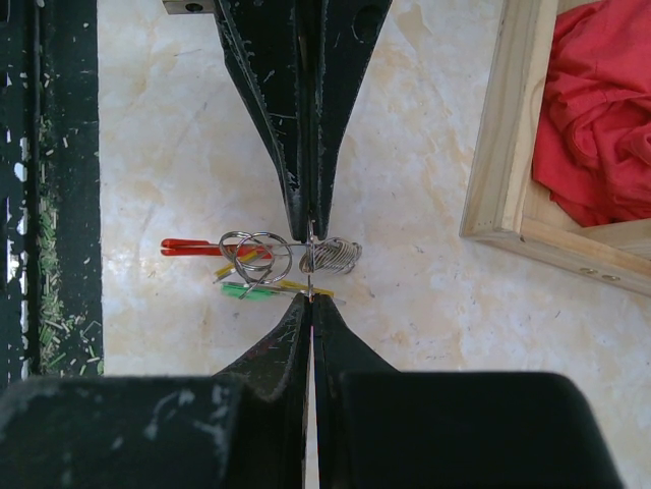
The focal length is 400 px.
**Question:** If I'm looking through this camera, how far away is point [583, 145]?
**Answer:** 0.309 meters

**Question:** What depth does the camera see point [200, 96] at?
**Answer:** 0.286 meters

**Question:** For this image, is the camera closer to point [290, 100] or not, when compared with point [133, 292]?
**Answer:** yes

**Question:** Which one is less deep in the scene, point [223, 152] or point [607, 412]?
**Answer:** point [223, 152]

